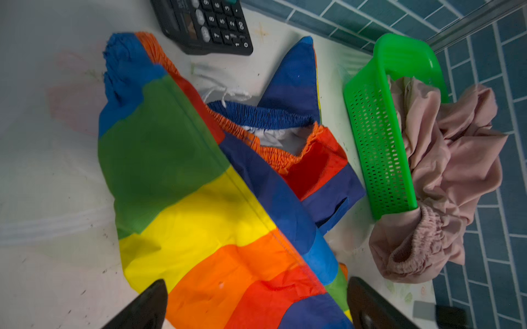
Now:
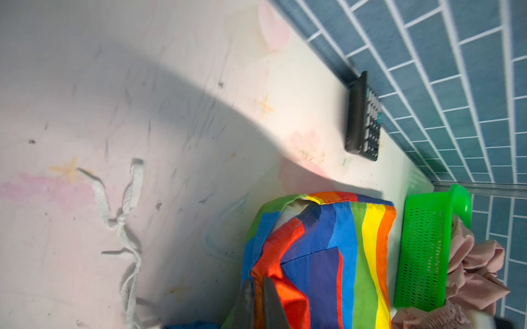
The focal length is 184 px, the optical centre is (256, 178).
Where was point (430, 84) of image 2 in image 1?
out of view
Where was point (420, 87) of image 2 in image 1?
out of view
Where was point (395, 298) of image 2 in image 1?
[372, 213]
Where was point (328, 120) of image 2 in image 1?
[131, 21]
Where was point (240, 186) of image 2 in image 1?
out of view
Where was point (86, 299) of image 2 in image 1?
out of view
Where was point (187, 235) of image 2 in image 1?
out of view
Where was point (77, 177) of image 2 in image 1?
out of view
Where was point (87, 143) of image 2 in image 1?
out of view
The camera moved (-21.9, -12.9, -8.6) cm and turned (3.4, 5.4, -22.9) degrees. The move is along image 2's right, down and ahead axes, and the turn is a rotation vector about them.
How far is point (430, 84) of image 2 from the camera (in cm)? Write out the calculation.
In image 1: out of view, so can't triangulate
Depth by eye ≈ 30.8 cm
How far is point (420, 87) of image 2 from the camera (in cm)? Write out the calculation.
In image 1: out of view, so can't triangulate
Depth by eye ≈ 31.8 cm
